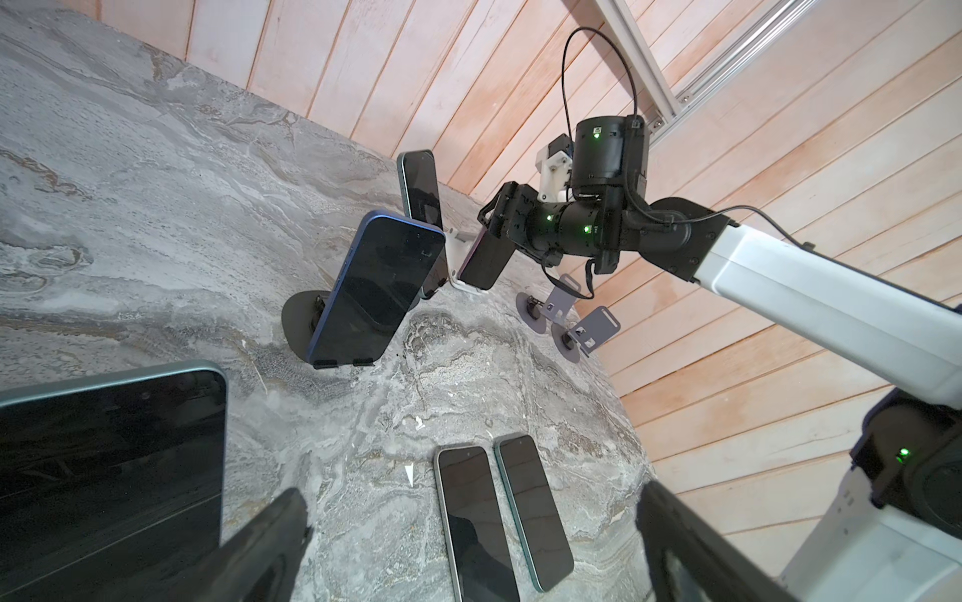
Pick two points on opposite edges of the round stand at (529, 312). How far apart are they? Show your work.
Actual span ≈ 8.4 cm
Edge pixels: (519, 293), (541, 333)
Apparent span = √((541 - 519)² + (333 - 293)²) = 46 px
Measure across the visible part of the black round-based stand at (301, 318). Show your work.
Actual span ≈ 6.4 cm
Edge pixels: (292, 350), (309, 290)
Apparent span = √((309 - 292)² + (350 - 290)²) = 62 px
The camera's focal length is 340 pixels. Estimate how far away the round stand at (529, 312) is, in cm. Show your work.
Distance = focal length · actual span / apparent span = 340 · 8.4 / 46 = 62.1 cm
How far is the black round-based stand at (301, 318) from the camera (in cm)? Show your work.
Distance = focal length · actual span / apparent span = 340 · 6.4 / 62 = 35.1 cm
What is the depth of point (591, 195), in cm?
35.2
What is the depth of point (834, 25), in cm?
58.7
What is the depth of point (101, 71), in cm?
32.8
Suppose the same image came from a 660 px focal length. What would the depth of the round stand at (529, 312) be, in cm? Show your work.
Distance = focal length · actual span / apparent span = 660 · 8.4 / 46 = 120.5 cm
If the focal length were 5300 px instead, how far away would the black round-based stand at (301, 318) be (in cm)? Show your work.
Distance = focal length · actual span / apparent span = 5300 · 6.4 / 62 = 547.1 cm
